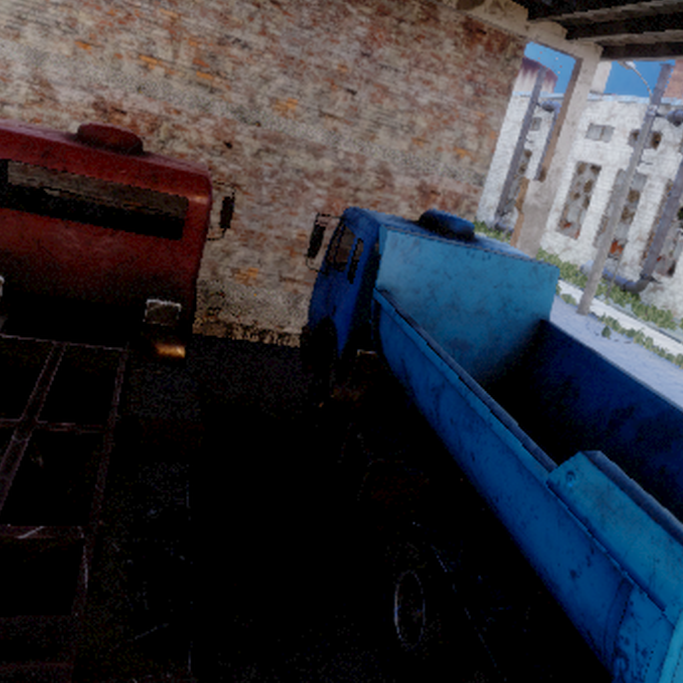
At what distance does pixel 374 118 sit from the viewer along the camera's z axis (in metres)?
12.7

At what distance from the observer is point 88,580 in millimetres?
4557

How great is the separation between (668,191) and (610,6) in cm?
2876

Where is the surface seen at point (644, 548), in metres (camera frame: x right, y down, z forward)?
(1.74, 1.17, 3.55)

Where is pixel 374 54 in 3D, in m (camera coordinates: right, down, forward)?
(0.70, -5.79, 12.26)

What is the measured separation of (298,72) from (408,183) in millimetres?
3197

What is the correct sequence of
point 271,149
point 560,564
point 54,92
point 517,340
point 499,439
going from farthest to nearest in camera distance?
point 271,149, point 54,92, point 517,340, point 499,439, point 560,564

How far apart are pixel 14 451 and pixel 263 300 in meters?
8.29

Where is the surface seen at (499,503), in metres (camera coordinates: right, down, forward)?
(1.39, 1.36, 5.47)

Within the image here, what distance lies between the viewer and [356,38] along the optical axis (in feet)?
39.6

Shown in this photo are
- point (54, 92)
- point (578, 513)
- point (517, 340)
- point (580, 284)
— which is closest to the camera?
point (578, 513)

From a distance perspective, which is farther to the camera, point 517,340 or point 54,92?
point 54,92

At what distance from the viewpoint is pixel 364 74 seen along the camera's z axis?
487 inches

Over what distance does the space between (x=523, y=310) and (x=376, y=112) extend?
5.95 m

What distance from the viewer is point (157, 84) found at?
38.4 ft

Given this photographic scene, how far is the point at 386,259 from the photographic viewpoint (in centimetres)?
833

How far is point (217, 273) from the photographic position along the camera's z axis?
13.3 meters

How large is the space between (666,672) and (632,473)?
3.73 metres

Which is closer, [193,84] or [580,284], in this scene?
[193,84]

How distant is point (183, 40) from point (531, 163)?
131 feet

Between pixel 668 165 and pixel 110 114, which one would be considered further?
pixel 668 165

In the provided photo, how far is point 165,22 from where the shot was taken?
37.2ft

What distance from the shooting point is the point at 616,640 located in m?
3.76
